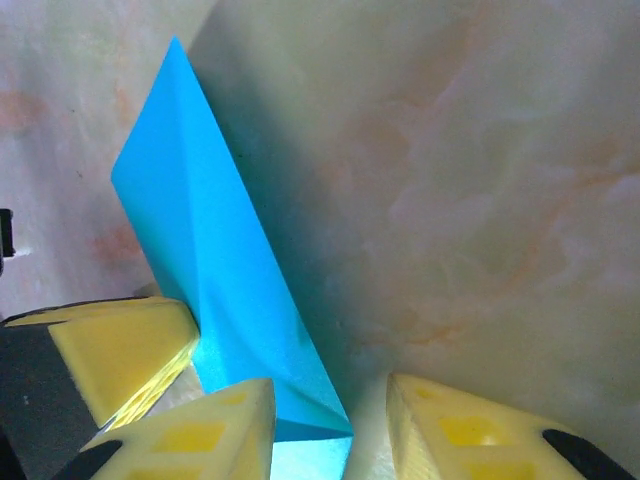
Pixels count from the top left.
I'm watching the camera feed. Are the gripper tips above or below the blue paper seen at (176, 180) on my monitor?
below
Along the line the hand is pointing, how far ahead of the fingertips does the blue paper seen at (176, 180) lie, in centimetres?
4.4 cm
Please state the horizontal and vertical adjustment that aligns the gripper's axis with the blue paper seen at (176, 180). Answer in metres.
left by 0.046 m and up by 0.040 m
